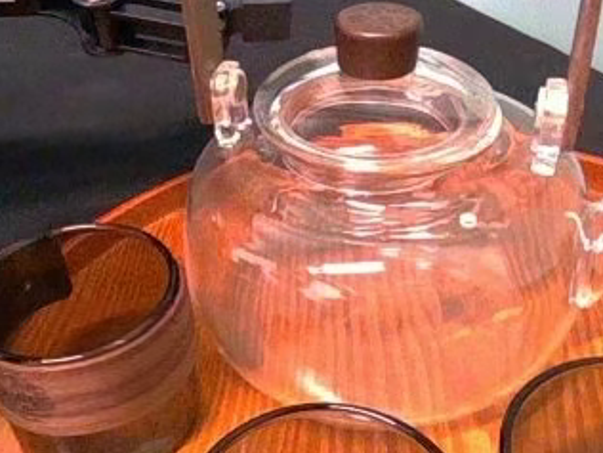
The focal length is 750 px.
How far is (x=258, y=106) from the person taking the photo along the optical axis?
25.0 cm

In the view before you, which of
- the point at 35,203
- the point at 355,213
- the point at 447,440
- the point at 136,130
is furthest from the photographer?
the point at 136,130

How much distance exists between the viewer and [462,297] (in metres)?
0.227

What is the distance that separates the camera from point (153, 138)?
17.49 inches

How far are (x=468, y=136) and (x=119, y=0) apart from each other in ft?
0.435

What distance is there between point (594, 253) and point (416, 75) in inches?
3.29

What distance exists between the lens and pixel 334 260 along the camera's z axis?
0.741ft

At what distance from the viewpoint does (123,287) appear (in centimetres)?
27.0

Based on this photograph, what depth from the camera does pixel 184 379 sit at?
0.237 m

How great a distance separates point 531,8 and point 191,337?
401 mm

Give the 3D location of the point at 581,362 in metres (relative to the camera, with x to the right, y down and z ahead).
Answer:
(0.073, 0.035, 0.194)

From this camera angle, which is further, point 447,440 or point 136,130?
point 136,130

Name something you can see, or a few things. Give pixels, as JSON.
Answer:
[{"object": "clear glass teapot", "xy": [380, 241]}]

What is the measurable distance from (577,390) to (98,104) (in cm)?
37.5

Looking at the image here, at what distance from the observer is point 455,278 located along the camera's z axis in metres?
0.225

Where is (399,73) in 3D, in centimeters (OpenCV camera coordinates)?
(3.0, -4.6, 23.2)

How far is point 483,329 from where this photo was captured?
23.3cm

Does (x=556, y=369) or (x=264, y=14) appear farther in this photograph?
(x=264, y=14)
